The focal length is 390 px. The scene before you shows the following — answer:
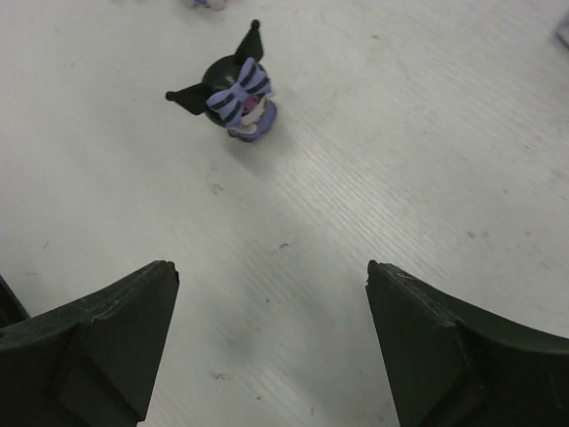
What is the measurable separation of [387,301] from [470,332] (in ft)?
0.17

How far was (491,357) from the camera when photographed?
0.227ft

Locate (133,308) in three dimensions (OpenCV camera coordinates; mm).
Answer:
(-43, 27, 108)

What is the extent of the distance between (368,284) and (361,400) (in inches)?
2.22

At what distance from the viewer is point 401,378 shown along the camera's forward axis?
0.12m

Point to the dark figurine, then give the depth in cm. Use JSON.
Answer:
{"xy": [238, 96], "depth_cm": 17.6}

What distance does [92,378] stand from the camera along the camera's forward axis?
0.08 meters

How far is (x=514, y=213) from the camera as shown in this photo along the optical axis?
193 mm

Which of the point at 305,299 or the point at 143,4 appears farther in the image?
the point at 143,4

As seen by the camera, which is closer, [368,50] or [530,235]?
[530,235]

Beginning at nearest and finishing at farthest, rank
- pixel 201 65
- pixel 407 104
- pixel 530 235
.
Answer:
1. pixel 530 235
2. pixel 407 104
3. pixel 201 65

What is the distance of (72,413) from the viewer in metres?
0.08

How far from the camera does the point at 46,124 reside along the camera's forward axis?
0.25 meters

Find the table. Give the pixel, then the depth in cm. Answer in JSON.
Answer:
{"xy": [451, 121], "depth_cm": 20.7}

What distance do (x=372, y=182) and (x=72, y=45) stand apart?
0.745 ft

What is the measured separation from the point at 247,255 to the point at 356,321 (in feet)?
0.22

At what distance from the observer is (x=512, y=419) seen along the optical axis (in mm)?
64

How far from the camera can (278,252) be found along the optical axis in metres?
0.21

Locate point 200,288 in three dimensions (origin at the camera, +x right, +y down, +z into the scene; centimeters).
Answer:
(-4.7, 4.2, 21.4)
